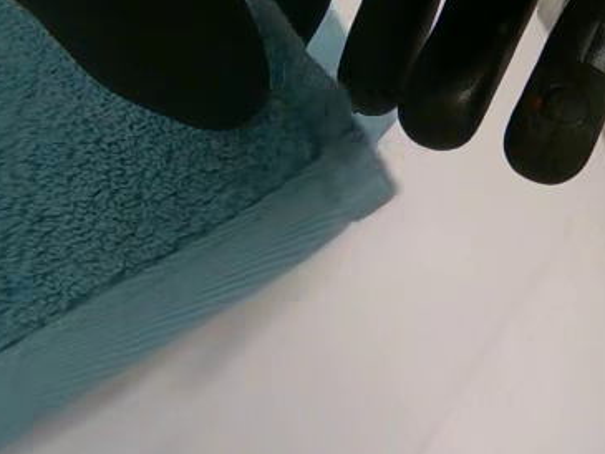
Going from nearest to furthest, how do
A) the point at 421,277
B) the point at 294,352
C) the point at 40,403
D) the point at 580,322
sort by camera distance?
the point at 40,403 → the point at 294,352 → the point at 421,277 → the point at 580,322

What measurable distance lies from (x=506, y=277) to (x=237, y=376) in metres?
0.210

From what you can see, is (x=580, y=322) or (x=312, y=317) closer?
(x=312, y=317)

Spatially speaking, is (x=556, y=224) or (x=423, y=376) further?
(x=556, y=224)

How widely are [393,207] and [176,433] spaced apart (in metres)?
0.161

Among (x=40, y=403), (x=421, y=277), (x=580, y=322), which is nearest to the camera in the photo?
(x=40, y=403)

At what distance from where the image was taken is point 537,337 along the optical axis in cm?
39.7

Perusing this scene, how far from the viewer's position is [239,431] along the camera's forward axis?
9.31 inches

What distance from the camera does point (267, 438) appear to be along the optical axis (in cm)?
24.4

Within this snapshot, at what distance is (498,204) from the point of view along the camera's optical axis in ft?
1.351

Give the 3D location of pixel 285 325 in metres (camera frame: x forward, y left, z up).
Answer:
(0.264, 0.006, -0.038)

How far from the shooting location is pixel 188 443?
22.3 centimetres

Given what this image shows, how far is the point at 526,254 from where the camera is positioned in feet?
1.373

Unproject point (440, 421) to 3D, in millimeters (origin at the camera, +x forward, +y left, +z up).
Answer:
(311, -65, -90)

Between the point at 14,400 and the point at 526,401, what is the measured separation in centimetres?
27.5

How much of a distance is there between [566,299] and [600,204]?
14.9cm

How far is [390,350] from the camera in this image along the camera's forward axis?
30.1 centimetres

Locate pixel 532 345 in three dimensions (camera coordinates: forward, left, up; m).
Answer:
(0.391, -0.139, -0.071)

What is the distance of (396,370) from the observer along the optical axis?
30.0 cm

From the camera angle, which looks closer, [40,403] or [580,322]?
[40,403]

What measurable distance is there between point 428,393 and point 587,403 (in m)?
0.171

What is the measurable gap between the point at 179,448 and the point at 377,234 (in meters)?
0.142

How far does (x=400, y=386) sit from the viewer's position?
0.299m
